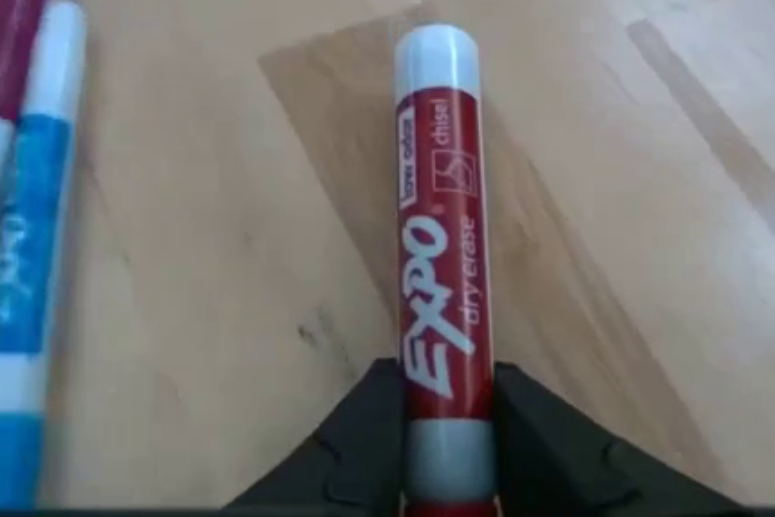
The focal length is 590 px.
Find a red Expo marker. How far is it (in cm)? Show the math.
Pixel: (439, 268)
Endpoints: (399, 317), (490, 317)
Apparent span = 490 - 399 = 91 px
Real span ≈ 1.6 cm
Distance = focal length × real span / apparent span = 590 × 1.6 / 91 = 10.4 cm
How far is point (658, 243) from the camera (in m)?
0.135
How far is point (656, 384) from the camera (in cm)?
12.4
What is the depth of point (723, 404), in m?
0.124
